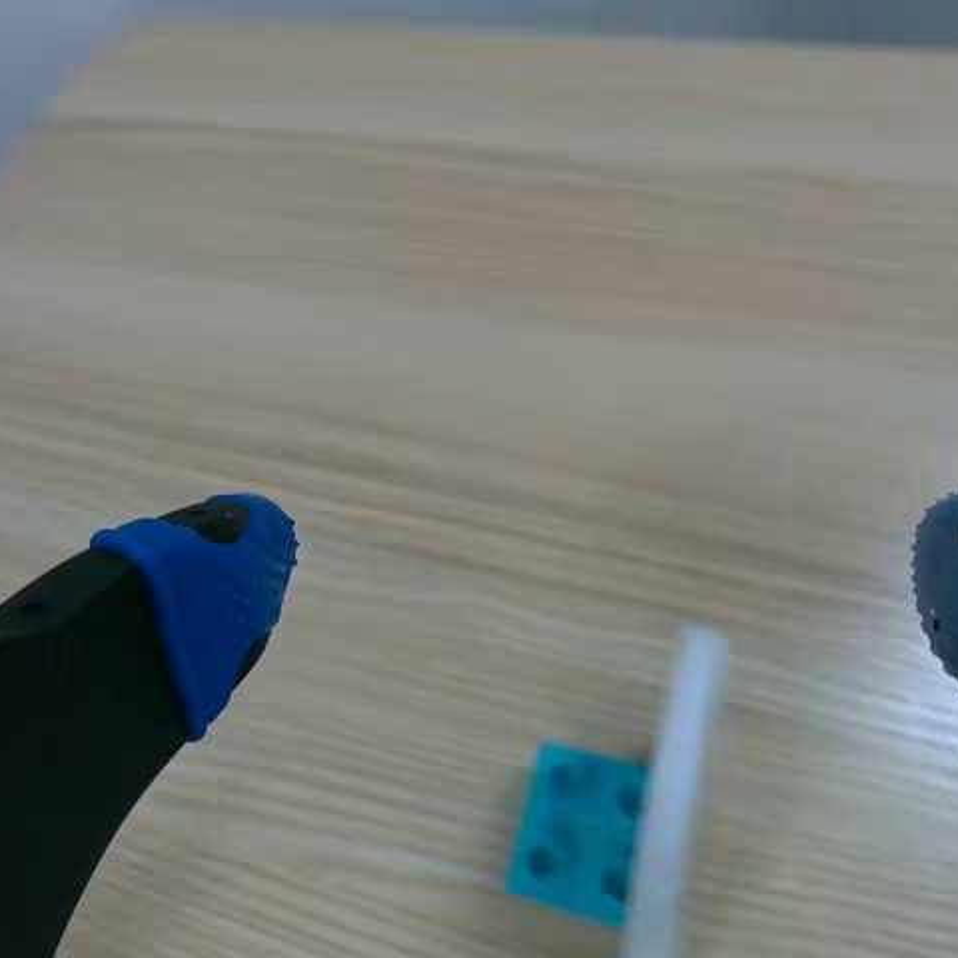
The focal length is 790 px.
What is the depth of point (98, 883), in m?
0.20
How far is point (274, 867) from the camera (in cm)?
19.2
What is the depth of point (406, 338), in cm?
26.4
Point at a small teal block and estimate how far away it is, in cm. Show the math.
Position in the image: (577, 827)
Endpoints: (561, 911), (596, 753)
Span in the image = sqrt((596 - 561)^2 + (911 - 753)^2) = 162 px
Actual span ≈ 3.2 cm
Distance from the camera = focal length * actual span / span in the image = 790 * 3.2 / 162 = 15.6 cm
